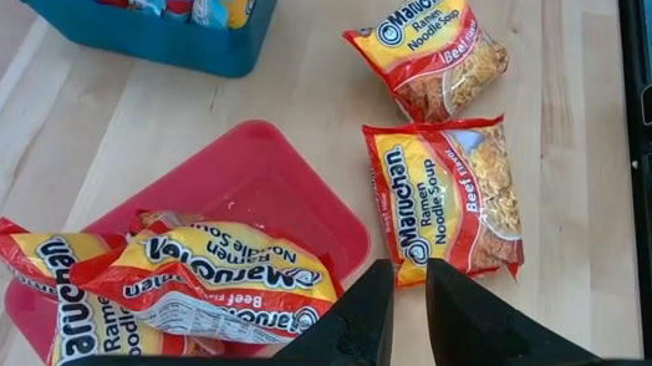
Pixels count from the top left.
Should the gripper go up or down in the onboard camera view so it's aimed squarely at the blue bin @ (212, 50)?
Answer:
Shift up.
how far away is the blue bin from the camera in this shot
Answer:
About 32.1 cm.
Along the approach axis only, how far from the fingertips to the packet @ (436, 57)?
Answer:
Estimated 26.4 cm.
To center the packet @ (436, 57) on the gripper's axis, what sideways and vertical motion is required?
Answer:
4.5 cm to the right and 5.5 cm up to line up with the packet @ (436, 57).
